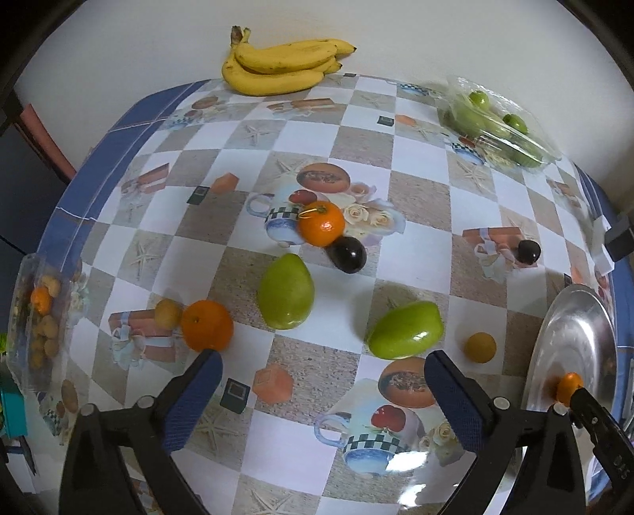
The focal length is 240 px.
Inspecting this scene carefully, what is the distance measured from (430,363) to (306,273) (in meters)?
0.102

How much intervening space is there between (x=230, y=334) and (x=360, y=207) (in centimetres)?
15.6

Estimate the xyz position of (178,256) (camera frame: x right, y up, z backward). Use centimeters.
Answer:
(-13.7, 2.2, -20.6)

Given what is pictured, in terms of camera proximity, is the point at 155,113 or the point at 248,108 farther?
the point at 155,113

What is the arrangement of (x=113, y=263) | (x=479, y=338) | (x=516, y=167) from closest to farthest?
(x=479, y=338)
(x=113, y=263)
(x=516, y=167)

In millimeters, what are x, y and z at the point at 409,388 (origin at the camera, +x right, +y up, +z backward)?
(67, -83, -163)

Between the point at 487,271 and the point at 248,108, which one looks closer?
the point at 487,271

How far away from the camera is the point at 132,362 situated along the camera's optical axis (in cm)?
17.0

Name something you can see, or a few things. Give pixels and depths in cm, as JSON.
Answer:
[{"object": "green mango", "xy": [405, 335], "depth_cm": 14.8}, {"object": "checked tablecloth", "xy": [380, 99], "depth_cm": 28.3}]

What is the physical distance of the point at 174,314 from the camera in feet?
0.561

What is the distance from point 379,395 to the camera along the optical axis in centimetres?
16.2

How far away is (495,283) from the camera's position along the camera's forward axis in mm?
187

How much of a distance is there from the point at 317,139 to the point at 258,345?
0.747 feet

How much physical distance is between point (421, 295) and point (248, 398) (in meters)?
0.159

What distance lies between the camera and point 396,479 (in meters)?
0.136

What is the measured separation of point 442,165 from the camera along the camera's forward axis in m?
0.232

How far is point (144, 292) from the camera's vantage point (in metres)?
0.194

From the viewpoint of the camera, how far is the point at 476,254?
0.197 m
